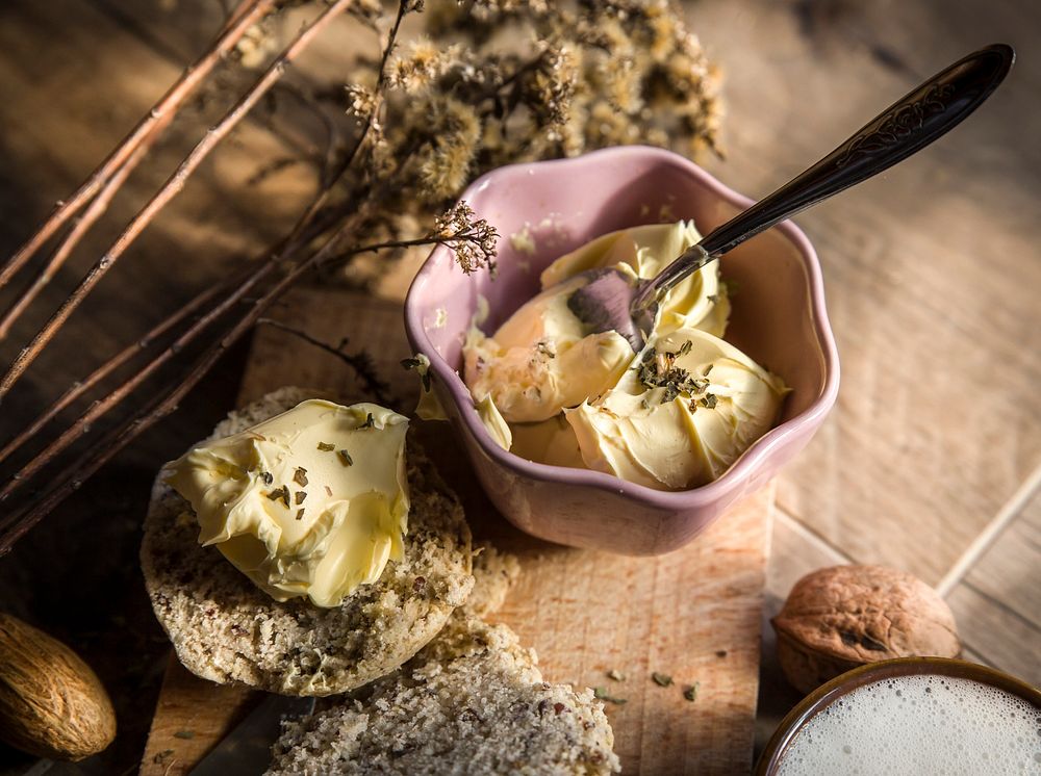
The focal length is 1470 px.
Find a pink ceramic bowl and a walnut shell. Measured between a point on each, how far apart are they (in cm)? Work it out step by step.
Pink ceramic bowl: pixel (567, 225), depth: about 36.7 cm
Walnut shell: pixel (859, 622), depth: about 35.2 cm
Difference in the image plane: about 11.9 cm
Depth difference = 36.7 - 35.2 = 1.5 cm
Distance = sqrt(difference in the image plane^2 + depth difference^2) = sqrt(11.9^2 + 1.5^2) = 12.0 cm
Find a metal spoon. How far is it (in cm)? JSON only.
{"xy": [805, 187], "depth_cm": 32.2}
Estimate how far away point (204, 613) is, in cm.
33.4
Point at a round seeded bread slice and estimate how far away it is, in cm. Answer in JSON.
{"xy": [455, 719], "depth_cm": 32.7}
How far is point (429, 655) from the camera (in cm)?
34.4
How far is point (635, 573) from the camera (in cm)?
36.4
